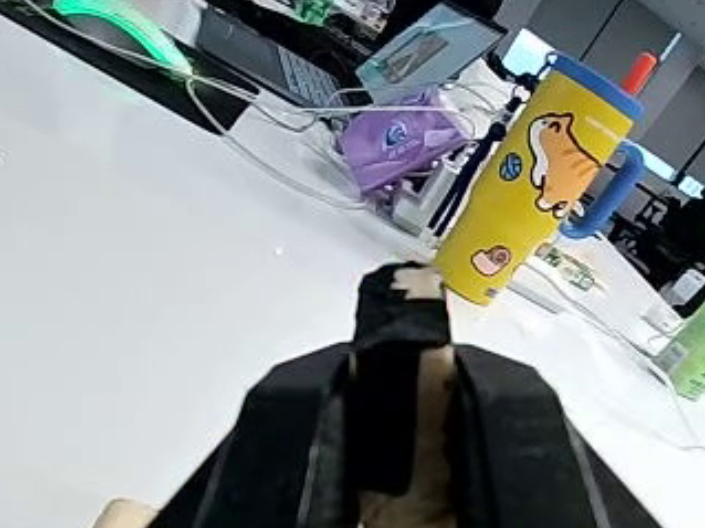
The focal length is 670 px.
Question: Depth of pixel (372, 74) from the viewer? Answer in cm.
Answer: 107.7 centimeters

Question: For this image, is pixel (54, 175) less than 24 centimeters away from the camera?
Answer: No

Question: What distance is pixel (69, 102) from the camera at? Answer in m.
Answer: 0.472 meters

